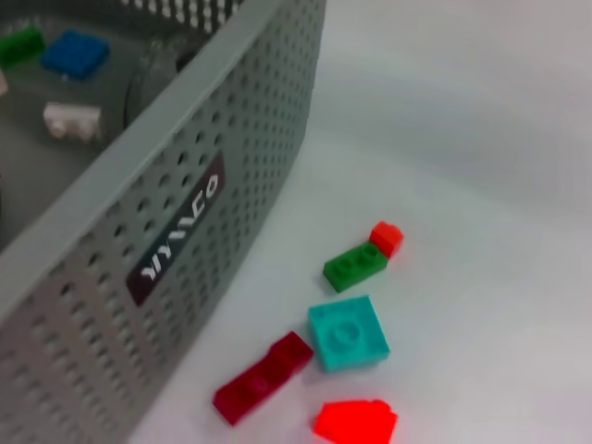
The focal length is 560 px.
depth reading for the dark red block at (263, 377): 257 mm
sensor-to-teal block at (348, 332) distance: 271 mm
the dark red block at (263, 377) grasp width: 15 mm
